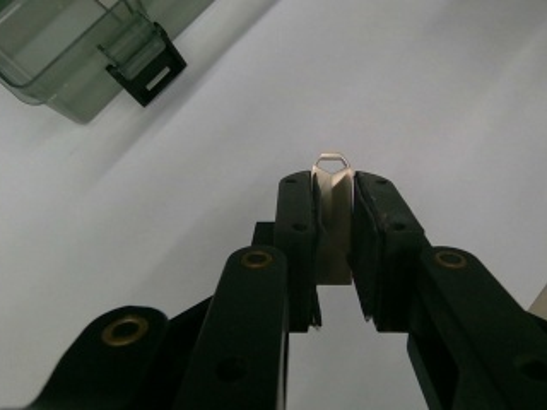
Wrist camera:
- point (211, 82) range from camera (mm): 171
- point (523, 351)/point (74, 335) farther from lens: point (74, 335)
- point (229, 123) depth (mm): 169
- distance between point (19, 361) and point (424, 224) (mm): 178
